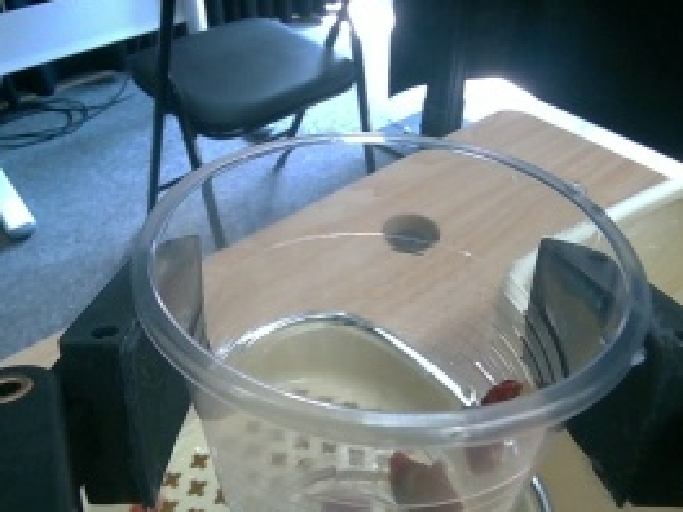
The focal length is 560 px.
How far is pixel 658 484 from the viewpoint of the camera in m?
0.080

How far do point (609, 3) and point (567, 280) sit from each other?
1.565 m

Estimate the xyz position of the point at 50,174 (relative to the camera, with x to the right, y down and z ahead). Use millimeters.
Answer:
(-858, -241, 1615)

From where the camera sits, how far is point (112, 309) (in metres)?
0.079

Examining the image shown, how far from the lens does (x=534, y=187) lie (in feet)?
0.367

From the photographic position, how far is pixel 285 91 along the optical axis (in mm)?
1049

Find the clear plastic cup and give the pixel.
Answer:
(389,340)

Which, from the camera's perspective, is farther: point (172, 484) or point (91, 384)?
point (172, 484)

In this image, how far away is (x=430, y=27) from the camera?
1.500 meters

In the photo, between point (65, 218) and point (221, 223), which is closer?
point (221, 223)

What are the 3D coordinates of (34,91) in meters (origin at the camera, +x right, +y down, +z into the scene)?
(-1.058, -0.567, 1.888)

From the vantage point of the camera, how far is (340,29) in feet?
3.899

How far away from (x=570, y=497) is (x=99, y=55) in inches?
84.43

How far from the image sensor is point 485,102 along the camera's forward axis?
69.96 inches

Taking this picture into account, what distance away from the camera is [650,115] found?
4.699 ft

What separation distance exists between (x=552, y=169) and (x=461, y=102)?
1155 millimetres

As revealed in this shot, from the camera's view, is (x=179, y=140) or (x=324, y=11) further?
(x=324, y=11)
